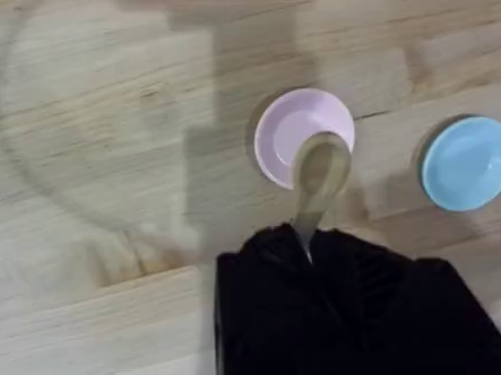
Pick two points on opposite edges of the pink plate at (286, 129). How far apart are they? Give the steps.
True span ≈ 7.7 cm
Edge pixels: (257, 160), (343, 105)
Span in the image = sqrt((343 - 257)^2 + (160 - 105)^2) = 102 px
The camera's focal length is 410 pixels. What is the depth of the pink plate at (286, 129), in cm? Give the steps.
Depth = focal length * true span / span in the image = 410 * 7.7 / 102 = 31.0 cm
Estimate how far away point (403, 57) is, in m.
0.32
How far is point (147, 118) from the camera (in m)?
0.32
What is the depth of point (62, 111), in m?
0.31
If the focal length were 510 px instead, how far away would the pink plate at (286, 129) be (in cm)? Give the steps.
Depth = focal length * true span / span in the image = 510 * 7.7 / 102 = 38.5 cm
